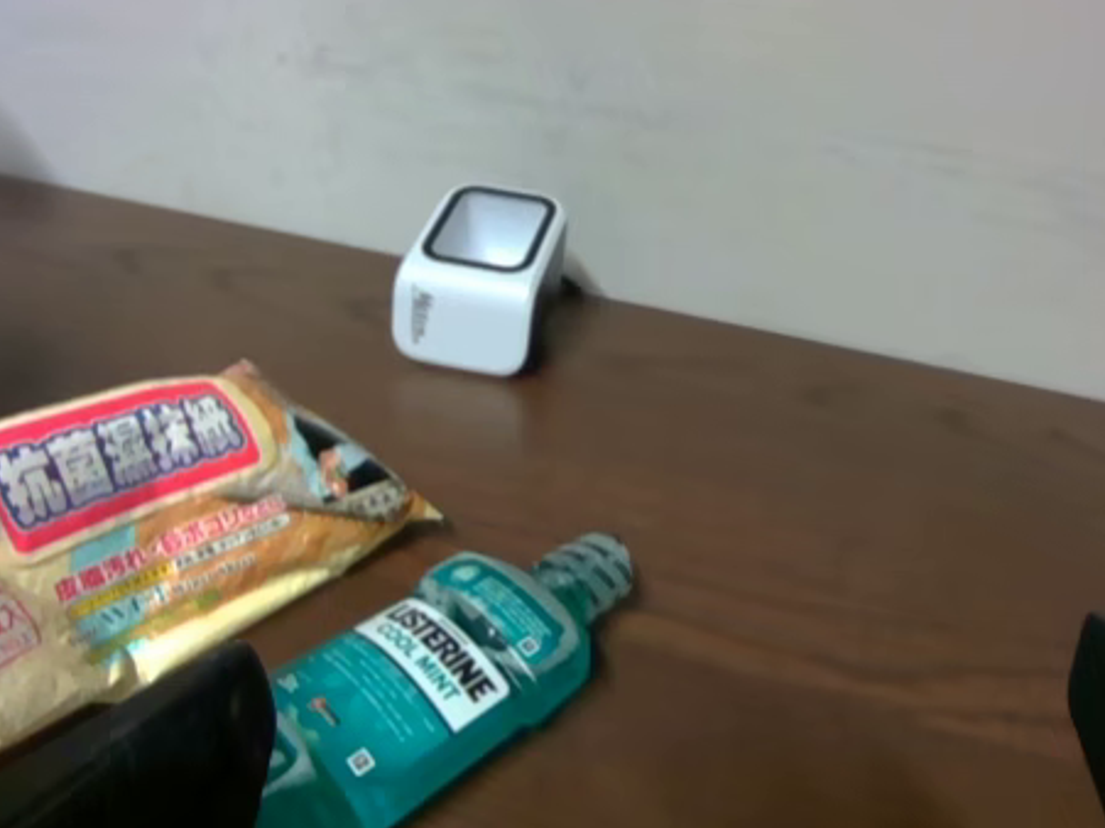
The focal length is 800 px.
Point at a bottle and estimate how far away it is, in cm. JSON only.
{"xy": [459, 667], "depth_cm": 25.3}
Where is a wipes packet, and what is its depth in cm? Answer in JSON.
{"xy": [123, 520], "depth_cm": 27.0}
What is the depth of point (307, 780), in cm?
21.8
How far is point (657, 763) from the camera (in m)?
0.276
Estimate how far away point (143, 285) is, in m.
0.544
